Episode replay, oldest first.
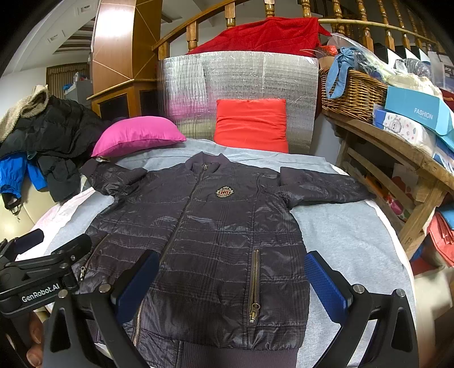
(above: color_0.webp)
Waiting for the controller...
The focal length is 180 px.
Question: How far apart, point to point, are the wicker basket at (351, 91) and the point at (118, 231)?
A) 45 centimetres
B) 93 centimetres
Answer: B)

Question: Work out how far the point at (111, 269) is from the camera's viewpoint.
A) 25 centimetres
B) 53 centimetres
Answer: A)

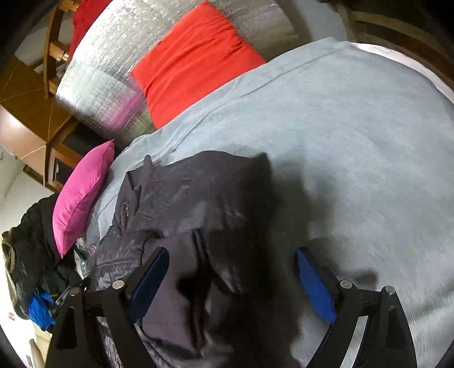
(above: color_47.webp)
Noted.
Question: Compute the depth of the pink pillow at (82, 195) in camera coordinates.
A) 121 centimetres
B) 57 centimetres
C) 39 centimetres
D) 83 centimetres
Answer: C)

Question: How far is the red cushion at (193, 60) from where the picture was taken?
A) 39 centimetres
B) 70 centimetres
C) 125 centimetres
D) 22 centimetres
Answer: A)

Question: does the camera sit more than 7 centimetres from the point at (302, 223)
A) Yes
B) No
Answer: A)

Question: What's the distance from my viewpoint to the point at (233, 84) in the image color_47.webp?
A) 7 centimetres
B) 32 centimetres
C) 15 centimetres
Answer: B)

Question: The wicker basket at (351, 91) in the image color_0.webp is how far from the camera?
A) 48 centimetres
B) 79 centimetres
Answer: A)

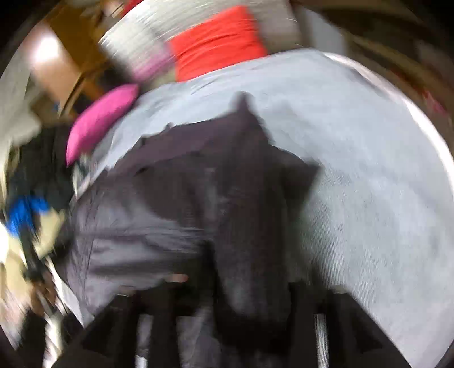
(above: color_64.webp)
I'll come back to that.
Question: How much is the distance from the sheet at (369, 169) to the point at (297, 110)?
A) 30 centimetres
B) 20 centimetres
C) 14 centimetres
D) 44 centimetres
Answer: C)

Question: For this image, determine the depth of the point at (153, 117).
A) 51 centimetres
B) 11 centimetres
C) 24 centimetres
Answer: A)

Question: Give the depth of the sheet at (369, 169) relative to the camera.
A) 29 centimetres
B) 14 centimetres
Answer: B)

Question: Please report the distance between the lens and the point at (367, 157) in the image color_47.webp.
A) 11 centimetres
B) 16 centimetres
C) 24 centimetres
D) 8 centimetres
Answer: A)

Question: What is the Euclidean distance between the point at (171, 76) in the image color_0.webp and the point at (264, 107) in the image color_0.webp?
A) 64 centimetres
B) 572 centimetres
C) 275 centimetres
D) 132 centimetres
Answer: A)

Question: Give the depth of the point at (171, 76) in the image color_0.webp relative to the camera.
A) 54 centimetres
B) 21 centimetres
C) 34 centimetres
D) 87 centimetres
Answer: D)

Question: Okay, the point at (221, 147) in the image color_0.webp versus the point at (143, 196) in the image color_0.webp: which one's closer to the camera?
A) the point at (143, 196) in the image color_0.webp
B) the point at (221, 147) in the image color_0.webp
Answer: A)

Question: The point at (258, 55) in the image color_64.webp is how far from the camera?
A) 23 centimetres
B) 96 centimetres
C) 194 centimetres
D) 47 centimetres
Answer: D)

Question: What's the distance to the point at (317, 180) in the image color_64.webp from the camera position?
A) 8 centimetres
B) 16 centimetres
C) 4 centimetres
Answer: B)

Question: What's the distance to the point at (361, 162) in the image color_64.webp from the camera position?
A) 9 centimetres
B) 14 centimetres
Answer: B)

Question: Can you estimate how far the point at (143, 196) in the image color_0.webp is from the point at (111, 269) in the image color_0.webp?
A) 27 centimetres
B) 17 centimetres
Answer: A)

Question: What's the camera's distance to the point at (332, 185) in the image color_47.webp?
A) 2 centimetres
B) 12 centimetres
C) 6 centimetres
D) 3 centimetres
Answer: B)

